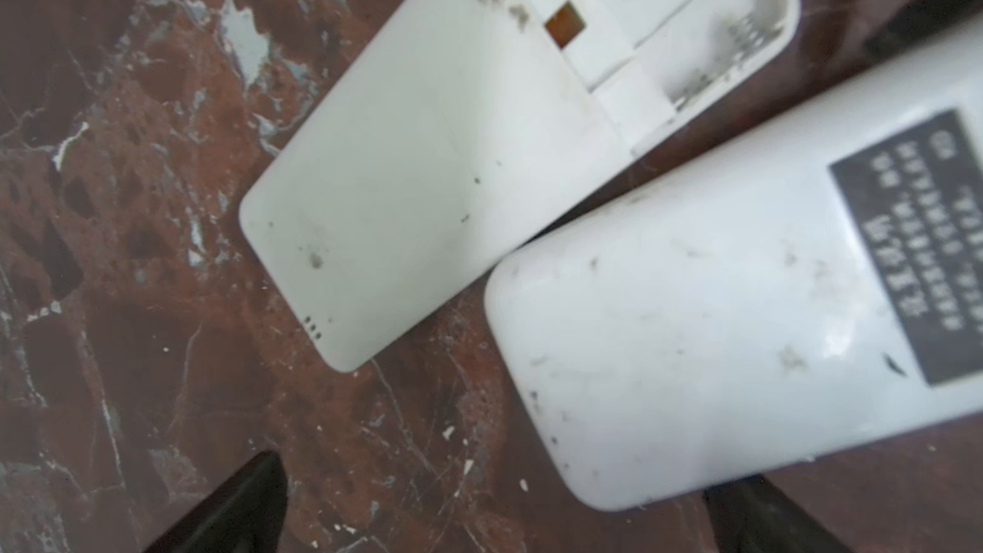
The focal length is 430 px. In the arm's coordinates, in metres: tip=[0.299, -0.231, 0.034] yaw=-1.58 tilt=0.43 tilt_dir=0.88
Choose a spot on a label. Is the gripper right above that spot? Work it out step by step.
Label: pixel (913, 183)
Going straight down, the gripper lands at: (525, 410)
Offset right in the image ≈ 0.067 m
Offset up in the image ≈ 0.063 m
Image right, in the arm's axes = (cos(yaw), sin(yaw)) = (cos(-1.58), sin(-1.58)) = (-0.009, -1.000)
Image up, in the arm's axes = (-sin(yaw), cos(yaw)) = (1.000, -0.009)
Move = offset right × image right + offset up × image up = 0.067 × (-0.009, -1.000) + 0.063 × (1.000, -0.009) = (0.062, -0.068) m
Goal = tip + move = (0.299, -0.231) + (0.062, -0.068) = (0.361, -0.299) m
Length of the move = √(0.062² + (-0.068)²) = 0.092 m
Lined up (within 0.02 m)? 0.092 ≥ 0.02, so no
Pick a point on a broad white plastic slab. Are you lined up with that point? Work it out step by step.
Broad white plastic slab: pixel (475, 125)
Going straight down, the gripper lands at: (525, 410)
Offset right in the image ≈ -0.006 m
Offset up in the image ≈ 0.071 m
Image right, in the arm's axes = (cos(yaw), sin(yaw)) = (cos(-1.58), sin(-1.58)) = (-0.009, -1.000)
Image up, in the arm's axes = (-sin(yaw), cos(yaw)) = (1.000, -0.009)
Move = offset right × image right + offset up × image up = -0.006 × (-0.009, -1.000) + 0.071 × (1.000, -0.009) = (0.071, 0.005) m
Goal = tip + move = (0.299, -0.231) + (0.071, 0.005) = (0.370, -0.226) m
Length of the move = √(0.071² + 0.005²) = 0.071 m
Lined up (within 0.02 m)? 0.071 ≥ 0.02, so no
